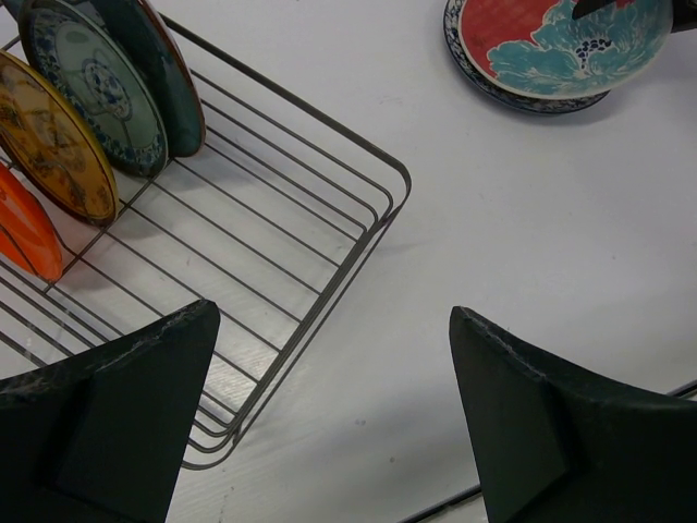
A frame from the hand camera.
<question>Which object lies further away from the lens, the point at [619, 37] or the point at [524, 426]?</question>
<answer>The point at [619, 37] sits farther back.</answer>
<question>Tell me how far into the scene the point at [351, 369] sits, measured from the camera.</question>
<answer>I'd say 37.9 centimetres.</answer>
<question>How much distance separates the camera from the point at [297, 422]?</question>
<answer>It's about 36.2 centimetres away.</answer>
